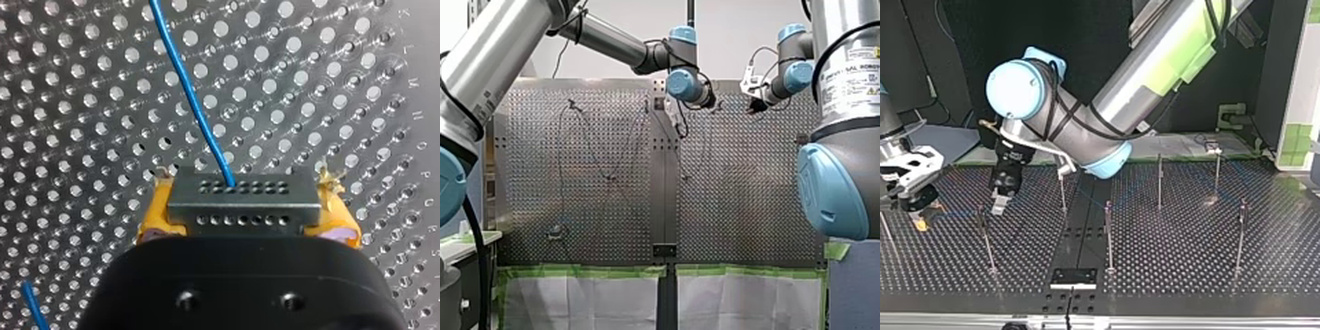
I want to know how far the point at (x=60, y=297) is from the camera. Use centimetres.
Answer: 36.3 cm
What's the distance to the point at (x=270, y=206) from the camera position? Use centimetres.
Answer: 11.4 cm
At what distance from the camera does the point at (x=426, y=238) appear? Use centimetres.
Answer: 27.5 cm
